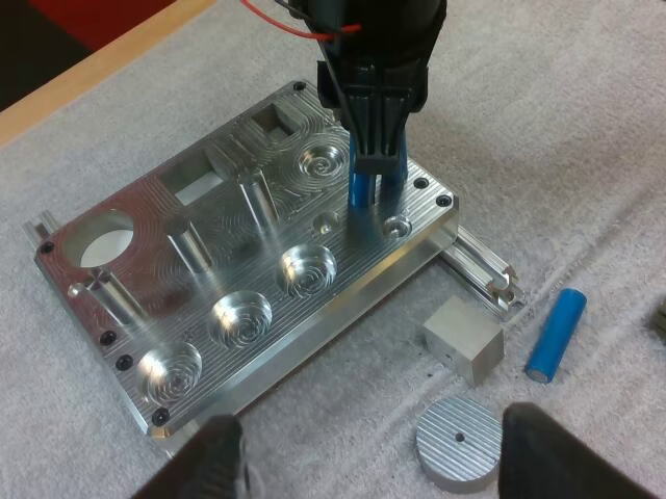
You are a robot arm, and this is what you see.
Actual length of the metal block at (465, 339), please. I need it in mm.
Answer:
I'd say 53 mm.
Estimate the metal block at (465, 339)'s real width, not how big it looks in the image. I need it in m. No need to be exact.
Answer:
0.03 m or so.
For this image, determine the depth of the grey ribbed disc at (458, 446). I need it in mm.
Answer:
Close to 363 mm.
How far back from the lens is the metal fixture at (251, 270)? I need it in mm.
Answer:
I'd estimate 413 mm.
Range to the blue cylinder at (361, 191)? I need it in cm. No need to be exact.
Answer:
42 cm from the camera.
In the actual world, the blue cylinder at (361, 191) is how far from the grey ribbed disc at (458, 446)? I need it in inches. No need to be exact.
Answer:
roughly 7 in
